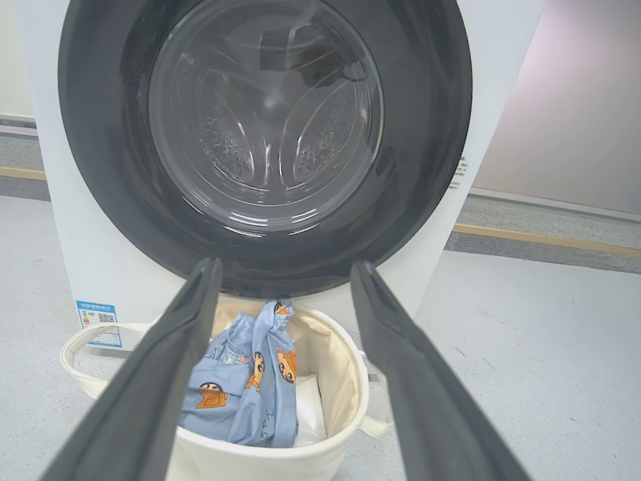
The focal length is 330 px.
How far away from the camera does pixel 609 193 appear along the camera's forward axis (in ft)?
4.88

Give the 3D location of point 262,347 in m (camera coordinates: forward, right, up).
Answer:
(0.446, -0.079, -0.145)

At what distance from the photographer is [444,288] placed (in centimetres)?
103.8

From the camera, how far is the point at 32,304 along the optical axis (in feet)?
2.28

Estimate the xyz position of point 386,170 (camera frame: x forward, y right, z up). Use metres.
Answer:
(0.427, 0.084, 0.090)

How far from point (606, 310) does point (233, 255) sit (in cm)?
123.1

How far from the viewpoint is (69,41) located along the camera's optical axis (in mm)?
318

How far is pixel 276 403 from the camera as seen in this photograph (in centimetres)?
41.7

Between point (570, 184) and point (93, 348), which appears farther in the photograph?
point (570, 184)

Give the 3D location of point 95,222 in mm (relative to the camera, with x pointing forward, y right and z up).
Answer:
(460, -333, 26)

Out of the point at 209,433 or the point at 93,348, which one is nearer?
the point at 209,433

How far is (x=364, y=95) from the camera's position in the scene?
398mm

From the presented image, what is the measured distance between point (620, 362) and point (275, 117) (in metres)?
1.08

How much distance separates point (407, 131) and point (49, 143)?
0.46 m

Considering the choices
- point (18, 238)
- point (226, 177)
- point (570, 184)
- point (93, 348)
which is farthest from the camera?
point (570, 184)

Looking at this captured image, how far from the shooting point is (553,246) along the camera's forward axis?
4.169ft

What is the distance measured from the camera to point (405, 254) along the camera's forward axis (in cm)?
52.5

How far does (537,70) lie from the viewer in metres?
1.24

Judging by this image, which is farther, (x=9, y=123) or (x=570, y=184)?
(x=570, y=184)

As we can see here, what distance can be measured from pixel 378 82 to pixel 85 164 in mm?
376

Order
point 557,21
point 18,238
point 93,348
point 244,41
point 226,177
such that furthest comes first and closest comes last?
point 557,21 > point 18,238 > point 93,348 > point 226,177 > point 244,41

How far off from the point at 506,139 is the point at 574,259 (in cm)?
53.3

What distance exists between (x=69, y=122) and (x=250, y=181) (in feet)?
0.77
